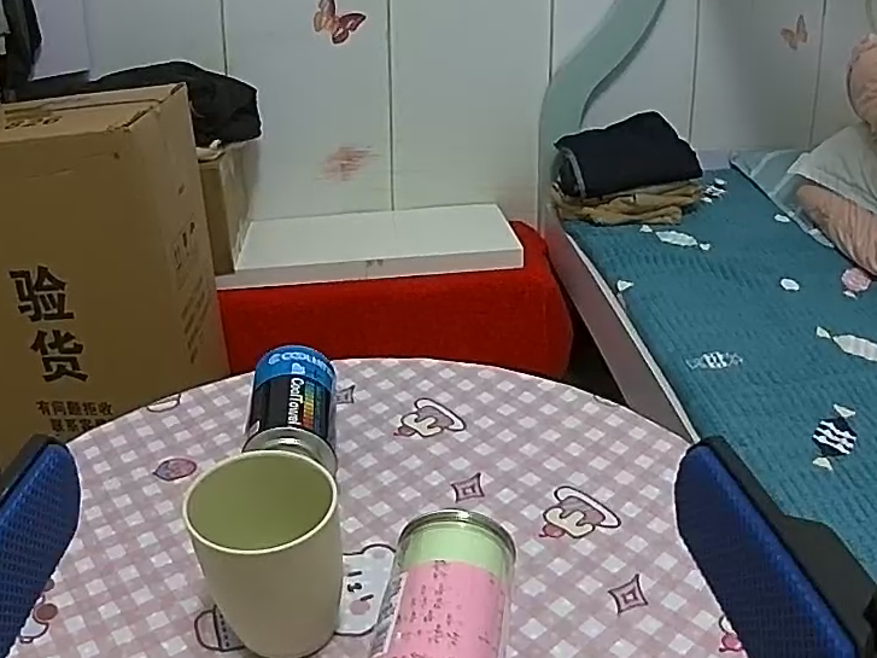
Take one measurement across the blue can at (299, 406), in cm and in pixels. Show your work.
Actual size ≈ 5.8 cm
Opposite edges: (251, 400), (333, 411)
Size in the image = √((333 − 251)² + (411 − 400)²) = 83 px
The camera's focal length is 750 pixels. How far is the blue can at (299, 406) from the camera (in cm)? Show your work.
Depth = focal length × actual size ÷ size in the image = 750 × 5.8 ÷ 83 = 52.4 cm
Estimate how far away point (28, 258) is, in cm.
113.3
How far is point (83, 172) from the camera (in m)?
1.071
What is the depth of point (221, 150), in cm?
157.0
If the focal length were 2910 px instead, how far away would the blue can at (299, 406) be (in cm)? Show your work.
Depth = focal length × actual size ÷ size in the image = 2910 × 5.8 ÷ 83 = 203.3 cm
